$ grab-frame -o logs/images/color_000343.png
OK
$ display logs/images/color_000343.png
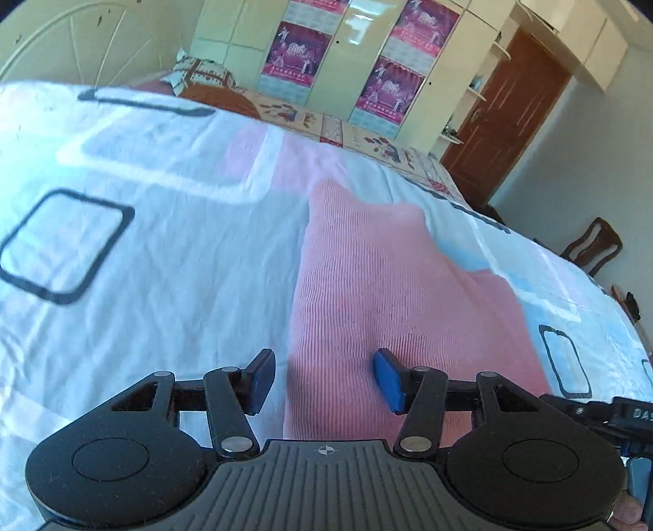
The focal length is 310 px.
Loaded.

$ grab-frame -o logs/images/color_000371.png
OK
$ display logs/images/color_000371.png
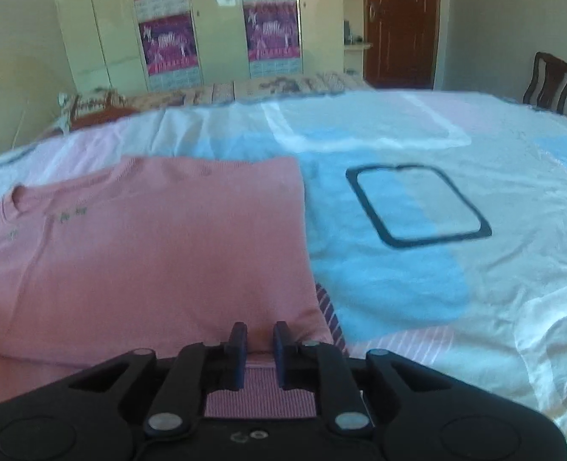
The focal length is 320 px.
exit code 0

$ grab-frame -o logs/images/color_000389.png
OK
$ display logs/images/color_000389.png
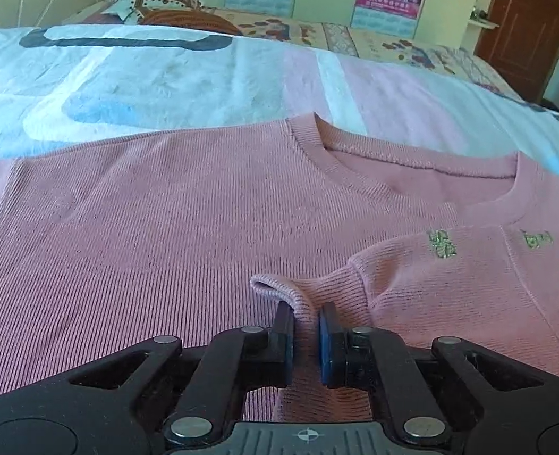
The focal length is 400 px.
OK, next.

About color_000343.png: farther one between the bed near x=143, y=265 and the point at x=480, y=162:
the point at x=480, y=162
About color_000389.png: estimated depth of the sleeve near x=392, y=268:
18 cm
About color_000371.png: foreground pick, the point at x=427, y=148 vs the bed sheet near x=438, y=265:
the bed sheet near x=438, y=265
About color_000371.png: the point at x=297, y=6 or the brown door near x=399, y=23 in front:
the point at x=297, y=6
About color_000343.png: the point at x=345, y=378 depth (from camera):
14 cm
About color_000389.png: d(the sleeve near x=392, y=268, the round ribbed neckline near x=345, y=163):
9 cm
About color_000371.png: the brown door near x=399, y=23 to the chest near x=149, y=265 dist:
331 cm
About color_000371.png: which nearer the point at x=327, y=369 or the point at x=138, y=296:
the point at x=327, y=369
